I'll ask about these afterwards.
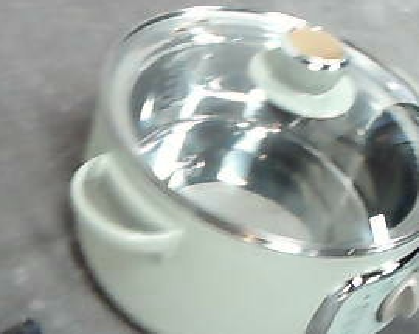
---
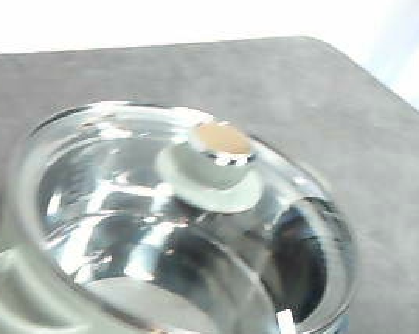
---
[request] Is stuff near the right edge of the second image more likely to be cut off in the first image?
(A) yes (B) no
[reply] (A)
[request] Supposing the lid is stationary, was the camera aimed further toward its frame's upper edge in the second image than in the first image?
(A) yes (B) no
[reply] (A)
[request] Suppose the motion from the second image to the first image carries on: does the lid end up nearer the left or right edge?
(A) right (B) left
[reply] (A)
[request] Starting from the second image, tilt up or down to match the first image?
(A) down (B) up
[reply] (A)
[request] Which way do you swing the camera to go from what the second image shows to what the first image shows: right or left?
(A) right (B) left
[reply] (B)
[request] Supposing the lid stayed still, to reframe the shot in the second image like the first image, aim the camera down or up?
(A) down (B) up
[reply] (A)
